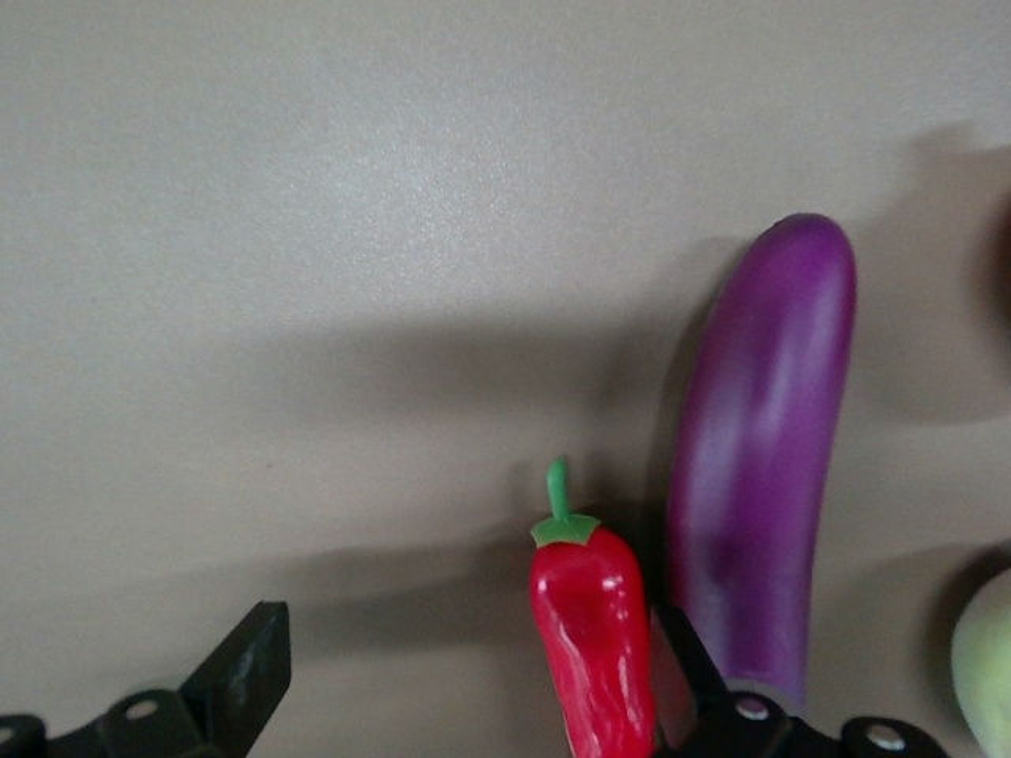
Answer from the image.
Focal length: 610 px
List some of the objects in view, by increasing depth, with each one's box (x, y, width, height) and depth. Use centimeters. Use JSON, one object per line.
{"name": "purple eggplant", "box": [667, 215, 189, 496], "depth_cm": 14.9}
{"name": "red chili pepper", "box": [531, 460, 125, 298], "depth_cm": 16.5}

